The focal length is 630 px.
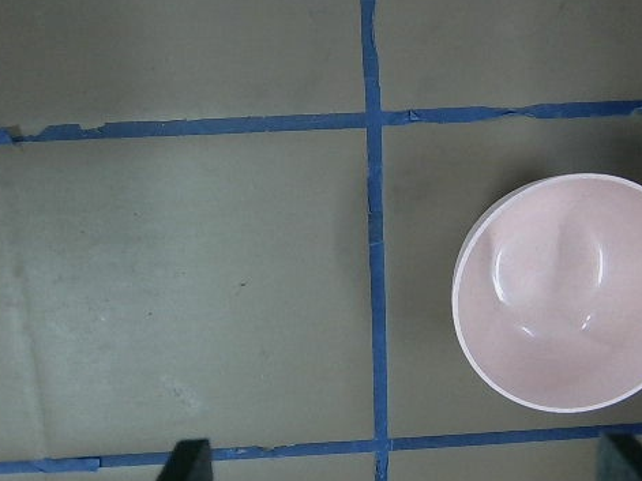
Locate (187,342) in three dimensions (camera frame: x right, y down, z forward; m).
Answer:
(-0.093, 0.071, 0.448)

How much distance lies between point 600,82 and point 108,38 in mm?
316

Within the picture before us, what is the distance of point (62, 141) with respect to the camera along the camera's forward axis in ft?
1.35

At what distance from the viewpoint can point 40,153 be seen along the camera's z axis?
41.5 cm

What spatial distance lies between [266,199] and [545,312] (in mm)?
209

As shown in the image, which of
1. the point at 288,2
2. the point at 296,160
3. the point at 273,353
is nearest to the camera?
the point at 288,2

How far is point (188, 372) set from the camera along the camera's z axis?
17.87 inches

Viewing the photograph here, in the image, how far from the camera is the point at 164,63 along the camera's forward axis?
40.0cm

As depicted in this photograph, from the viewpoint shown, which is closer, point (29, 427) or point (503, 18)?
point (503, 18)

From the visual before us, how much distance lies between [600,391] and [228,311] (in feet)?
0.82

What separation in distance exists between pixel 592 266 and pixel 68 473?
1.321 feet

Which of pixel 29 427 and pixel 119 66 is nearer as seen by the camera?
pixel 119 66

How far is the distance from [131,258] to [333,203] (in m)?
0.14

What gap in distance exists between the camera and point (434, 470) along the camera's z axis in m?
0.47

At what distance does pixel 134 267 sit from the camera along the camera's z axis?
1.424 ft

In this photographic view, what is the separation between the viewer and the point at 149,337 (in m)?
0.45

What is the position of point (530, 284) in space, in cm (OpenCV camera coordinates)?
(14.6, 3.0, 43.2)

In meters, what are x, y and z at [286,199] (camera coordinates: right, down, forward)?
(-0.023, -0.027, 0.421)

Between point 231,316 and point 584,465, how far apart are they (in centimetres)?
28.8

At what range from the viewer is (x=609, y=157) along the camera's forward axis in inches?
16.27

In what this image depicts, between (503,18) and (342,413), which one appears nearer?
(503,18)

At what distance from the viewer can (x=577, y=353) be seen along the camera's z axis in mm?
421

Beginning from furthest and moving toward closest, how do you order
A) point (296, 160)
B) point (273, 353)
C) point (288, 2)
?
1. point (273, 353)
2. point (296, 160)
3. point (288, 2)
